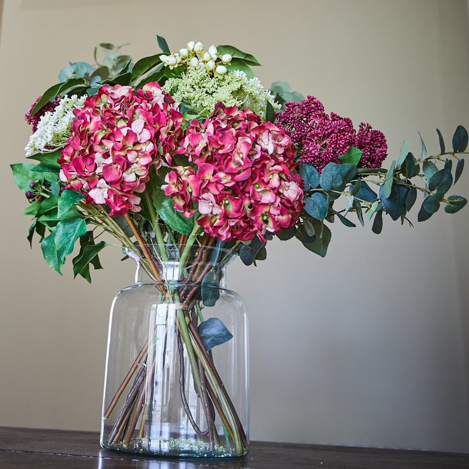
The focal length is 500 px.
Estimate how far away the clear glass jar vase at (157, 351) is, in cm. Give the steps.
Edges: (173, 245), (173, 455)
Actual size ≈ 28.8 cm
Size in the image = 455 − 245 = 210 px
Distance = focal length × actual size / size in the image = 500 × 28.8 / 210 = 68.6 cm
